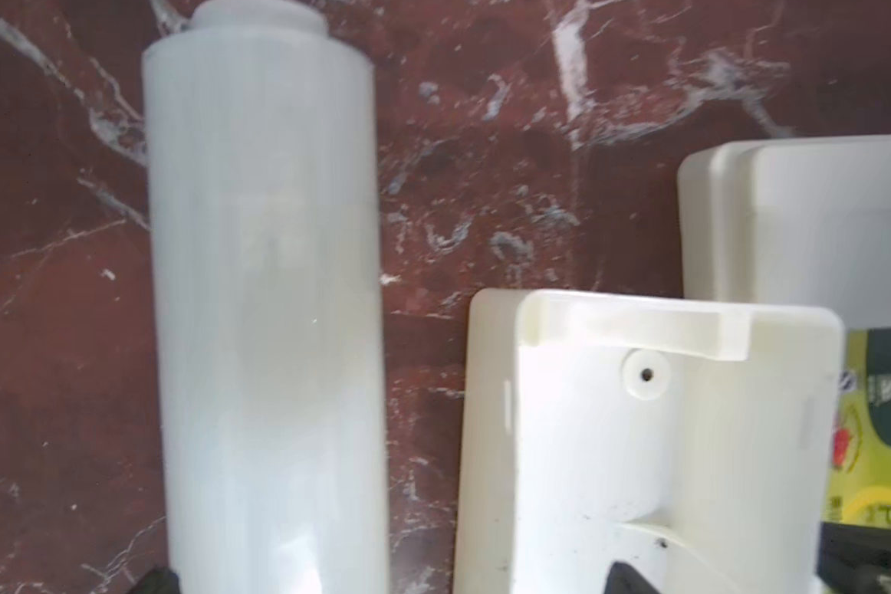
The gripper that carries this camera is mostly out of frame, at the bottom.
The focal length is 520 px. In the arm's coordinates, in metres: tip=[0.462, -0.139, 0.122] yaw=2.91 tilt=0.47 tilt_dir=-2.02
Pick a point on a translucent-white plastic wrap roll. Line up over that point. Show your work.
Translucent-white plastic wrap roll: at (260, 96)
Spot straight below the gripper: (370, 489)
Offset right in the picture ≈ -0.028 m
Offset up in the picture ≈ 0.096 m
Picture right, in the arm's axes = (cos(yaw), sin(yaw)) = (cos(2.91), sin(2.91)) = (-0.973, 0.230)
Picture up, in the arm's axes = (-sin(yaw), cos(yaw)) = (-0.230, -0.973)
Move = offset right · picture right + offset up · picture up = -0.028 · (-0.973, 0.230) + 0.096 · (-0.230, -0.973) = (0.005, -0.100) m
Goal = tip + move = (0.462, -0.139) + (0.005, -0.100) = (0.467, -0.239) m
Length of the move = √(0.005² + (-0.100)²) = 0.100 m
Lined up before moving (within 0.02 m)? 0.100 ≥ 0.02, so no
